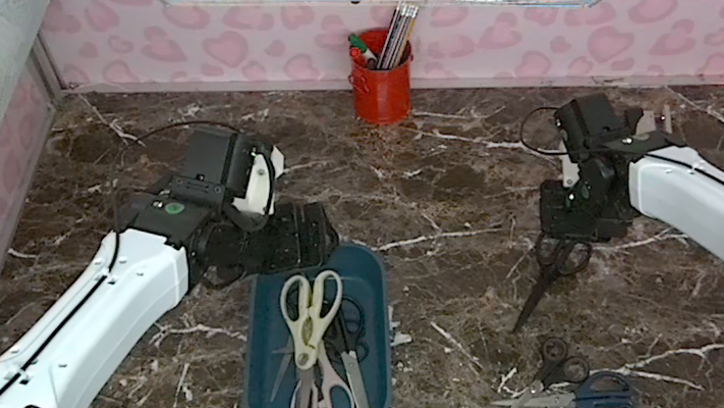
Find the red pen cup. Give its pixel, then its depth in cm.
(379, 97), 117.4 cm
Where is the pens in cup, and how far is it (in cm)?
(400, 32), 113.9 cm
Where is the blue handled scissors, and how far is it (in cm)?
(563, 383), 91.6 cm
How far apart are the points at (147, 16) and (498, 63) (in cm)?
56.1
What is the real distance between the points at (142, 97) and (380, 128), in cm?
39.2
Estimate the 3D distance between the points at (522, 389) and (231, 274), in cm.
38.0
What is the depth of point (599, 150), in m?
0.76
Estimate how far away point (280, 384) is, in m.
0.91
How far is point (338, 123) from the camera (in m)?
1.19
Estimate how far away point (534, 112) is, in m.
1.21
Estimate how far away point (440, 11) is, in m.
1.17
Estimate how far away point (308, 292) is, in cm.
95.5
